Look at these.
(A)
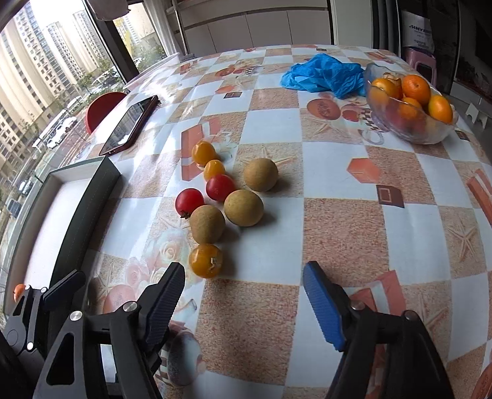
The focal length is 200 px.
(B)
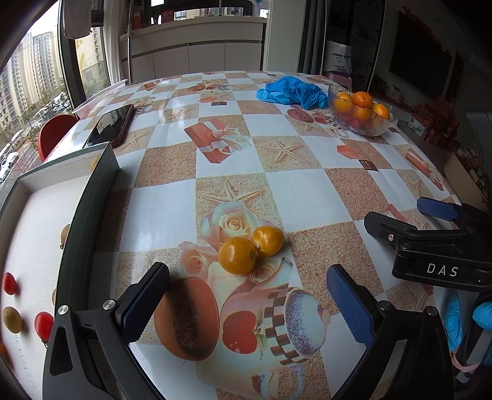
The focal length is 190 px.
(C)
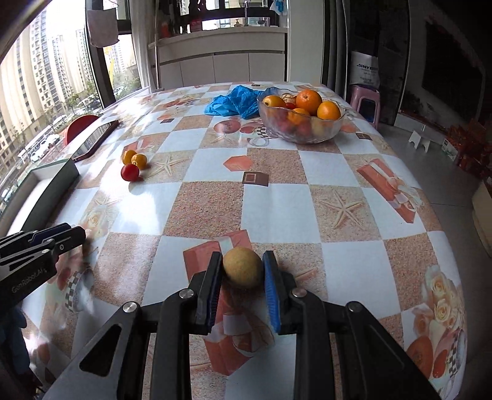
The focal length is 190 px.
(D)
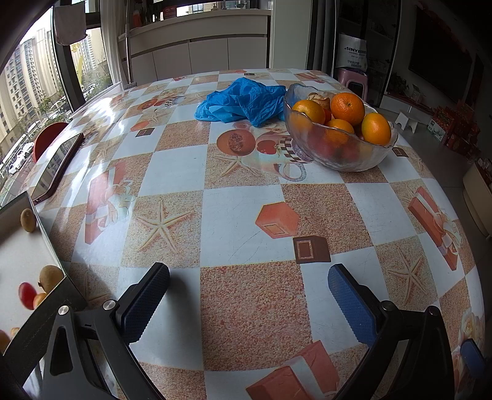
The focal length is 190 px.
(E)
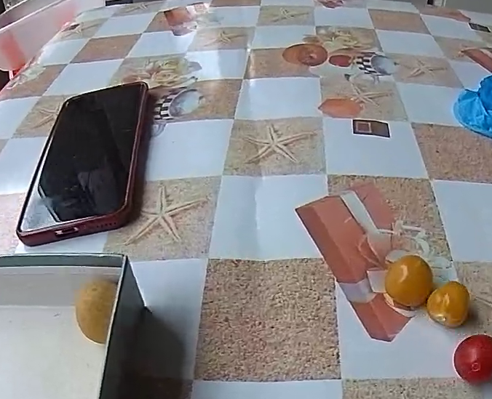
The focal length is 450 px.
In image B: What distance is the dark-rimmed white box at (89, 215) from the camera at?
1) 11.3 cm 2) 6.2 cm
1
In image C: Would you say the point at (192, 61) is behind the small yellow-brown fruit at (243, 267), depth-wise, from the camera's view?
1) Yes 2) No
1
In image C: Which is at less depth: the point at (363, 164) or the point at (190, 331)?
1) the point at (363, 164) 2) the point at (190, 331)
2
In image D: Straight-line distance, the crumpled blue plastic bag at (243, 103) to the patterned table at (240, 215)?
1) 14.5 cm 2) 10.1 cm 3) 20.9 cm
1
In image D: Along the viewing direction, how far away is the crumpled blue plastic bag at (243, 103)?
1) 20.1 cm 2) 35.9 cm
1
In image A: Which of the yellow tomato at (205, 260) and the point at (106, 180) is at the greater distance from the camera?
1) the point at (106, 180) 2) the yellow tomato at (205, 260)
1
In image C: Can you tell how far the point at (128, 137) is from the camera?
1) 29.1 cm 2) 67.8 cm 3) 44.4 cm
1
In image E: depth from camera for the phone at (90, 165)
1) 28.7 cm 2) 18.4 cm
1
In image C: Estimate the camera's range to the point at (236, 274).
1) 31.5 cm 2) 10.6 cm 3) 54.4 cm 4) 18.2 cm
2
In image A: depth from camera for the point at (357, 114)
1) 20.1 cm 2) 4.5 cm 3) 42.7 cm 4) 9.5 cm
1
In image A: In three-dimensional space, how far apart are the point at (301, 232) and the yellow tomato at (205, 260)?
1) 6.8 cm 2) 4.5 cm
1
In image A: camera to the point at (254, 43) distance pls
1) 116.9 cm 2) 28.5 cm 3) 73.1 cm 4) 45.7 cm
1
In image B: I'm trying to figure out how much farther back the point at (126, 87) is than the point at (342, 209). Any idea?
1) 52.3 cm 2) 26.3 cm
2
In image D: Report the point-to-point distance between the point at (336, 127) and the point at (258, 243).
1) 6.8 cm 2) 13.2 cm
2
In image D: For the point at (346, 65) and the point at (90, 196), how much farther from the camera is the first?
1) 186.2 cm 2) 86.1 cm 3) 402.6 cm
2
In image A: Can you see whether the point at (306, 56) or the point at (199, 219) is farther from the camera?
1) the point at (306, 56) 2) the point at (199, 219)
1
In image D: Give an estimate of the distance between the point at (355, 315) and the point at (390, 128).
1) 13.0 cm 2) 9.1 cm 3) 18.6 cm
3
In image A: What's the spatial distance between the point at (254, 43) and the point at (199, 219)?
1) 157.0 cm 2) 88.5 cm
1
